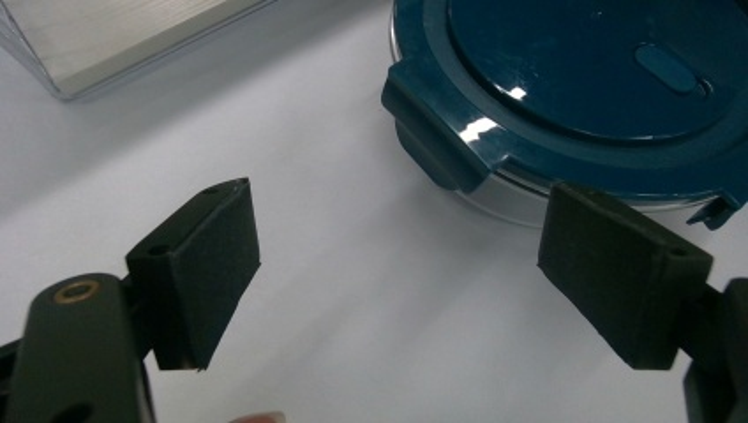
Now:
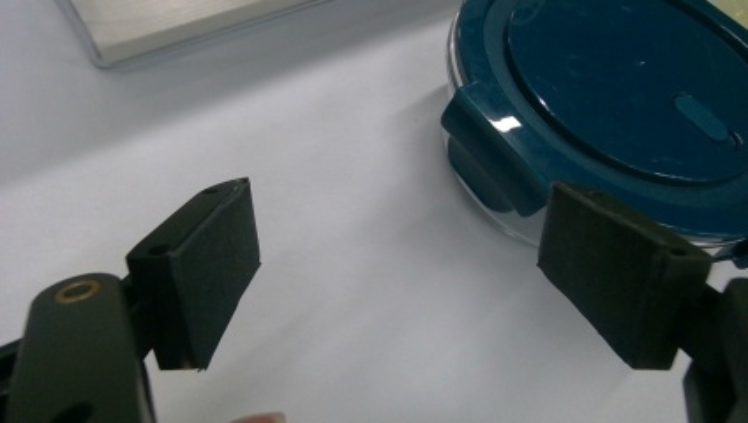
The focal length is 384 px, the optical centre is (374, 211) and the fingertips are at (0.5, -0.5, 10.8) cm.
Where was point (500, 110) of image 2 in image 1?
[433, 85]
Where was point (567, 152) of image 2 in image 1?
[517, 127]
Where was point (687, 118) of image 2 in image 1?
[649, 71]
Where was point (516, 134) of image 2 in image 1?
[453, 110]
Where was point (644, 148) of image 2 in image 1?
[602, 109]
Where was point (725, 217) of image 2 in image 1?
[696, 175]
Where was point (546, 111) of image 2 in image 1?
[488, 83]
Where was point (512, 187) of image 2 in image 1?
[452, 164]
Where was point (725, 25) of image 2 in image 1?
out of view
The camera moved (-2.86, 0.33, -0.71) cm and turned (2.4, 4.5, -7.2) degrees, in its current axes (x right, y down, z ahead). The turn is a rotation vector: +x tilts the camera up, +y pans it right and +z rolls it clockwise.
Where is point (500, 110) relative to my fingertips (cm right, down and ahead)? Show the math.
Match in image 1: (433, 85)
Lens distortion: small
Without the rotation = (433, 85) rotated by (-2.4, -4.5, 7.2) degrees = (416, 110)
Shift in x = 416 - 500 = -84 px
Pixels from centre = 416 - 374 = 42 px
Depth = (focal length * move right - pixels from centre * move ahead) / shift = (384 * (-2.86) - 42 * (-0.71)) / (-84) = (-1098.24 - (-29.82)) / (-84) = -1068.42 / (-84) = 12.7 cm
Right of the camera = (x - centre x) * depth / focal length = (500 - 374) * 12.7 / 384 = 4.2 cm
Down from the camera = (y - centre y) * depth / focal length = (110 - 211) * 12.7 / 384 = -3.3 cm
Offset = (right, down, depth) - fingertips = (4.2, -3.3, 12.7) - (0.5, -0.5, 10.8) = (3.7, -2.8, 1.9) cm
Between the fingers? no
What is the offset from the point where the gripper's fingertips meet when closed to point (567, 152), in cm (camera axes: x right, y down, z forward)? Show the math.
Match in image 1: (517, 127)
Lens distortion: small
Without the rotation = (517, 127) rotated by (-2.4, -4.5, 7.2) degrees = (491, 162)
Shift in x = 491 - 567 = -76 px
Pixels from centre = 491 - 374 = 117 px
Depth = (focal length * move right - pixels from centre * move ahead) / shift = (384 * (-2.86) - 117 * (-0.71)) / (-76) = (-1098.24 - (-83.07)) / (-76) = -1015.17 / (-76) = 13.4 cm
Right of the camera = (x - centre x) * depth / focal length = (567 - 374) * 13.4 / 384 = 6.7 cm
Down from the camera = (y - centre y) * depth / focal length = (152 - 211) * 13.4 / 384 = -2.1 cm
Offset = (right, down, depth) - fingertips = (6.7, -2.1, 13.4) - (0.5, -0.5, 10.8) = (6.2, -1.6, 2.6) cm
Between the fingers? no
